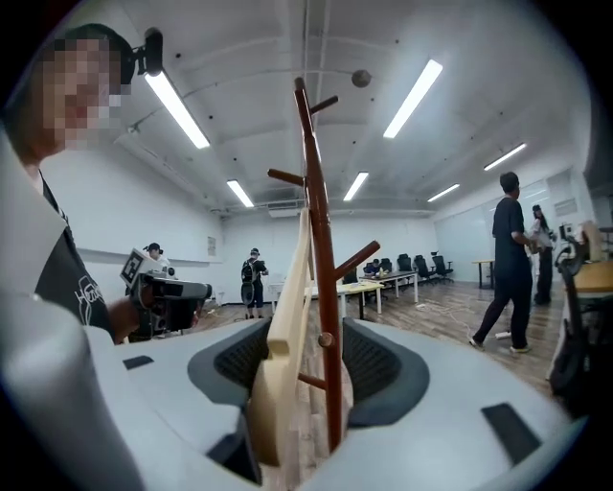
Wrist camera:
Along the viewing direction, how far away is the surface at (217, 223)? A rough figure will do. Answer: I'd say 420cm.
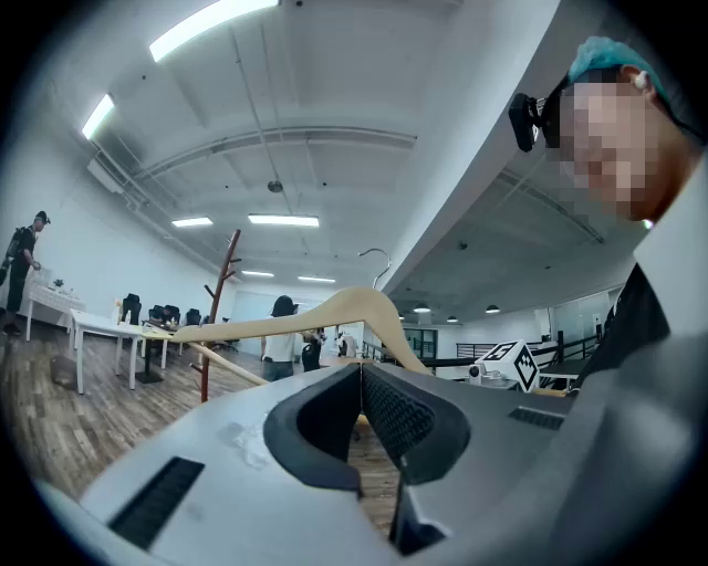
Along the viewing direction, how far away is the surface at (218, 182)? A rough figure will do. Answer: I'd say 243cm.
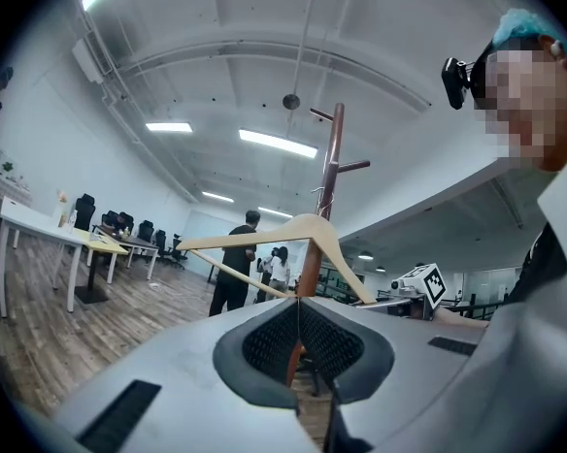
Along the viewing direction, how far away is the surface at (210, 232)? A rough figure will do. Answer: I'd say 523cm.
